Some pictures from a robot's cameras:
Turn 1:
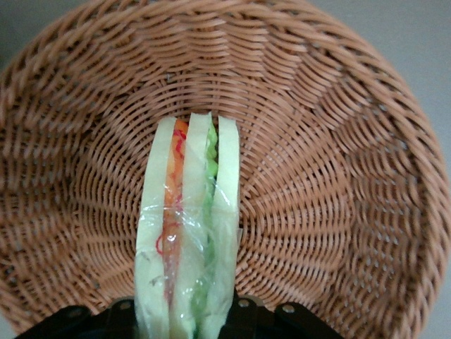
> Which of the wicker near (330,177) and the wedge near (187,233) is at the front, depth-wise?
The wedge.
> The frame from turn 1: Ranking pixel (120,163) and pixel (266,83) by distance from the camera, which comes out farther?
Pixel (120,163).
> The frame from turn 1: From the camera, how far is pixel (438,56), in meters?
Approx. 0.185 metres.
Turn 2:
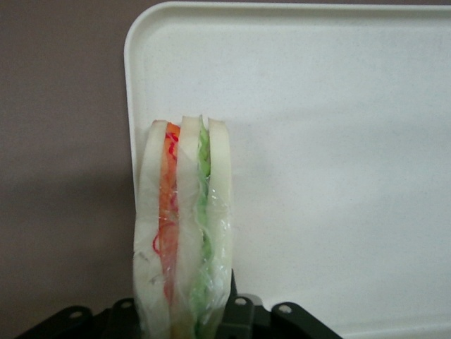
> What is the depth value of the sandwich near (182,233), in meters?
Approx. 0.123 metres.
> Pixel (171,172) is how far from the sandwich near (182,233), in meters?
Approx. 0.033 metres.
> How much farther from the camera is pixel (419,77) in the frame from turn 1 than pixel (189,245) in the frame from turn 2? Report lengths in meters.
0.068 metres.
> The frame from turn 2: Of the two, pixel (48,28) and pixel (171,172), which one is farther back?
Pixel (48,28).
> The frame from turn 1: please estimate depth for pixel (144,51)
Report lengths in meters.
Approx. 0.174 metres.
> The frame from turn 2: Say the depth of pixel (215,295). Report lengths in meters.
Approx. 0.113 metres.
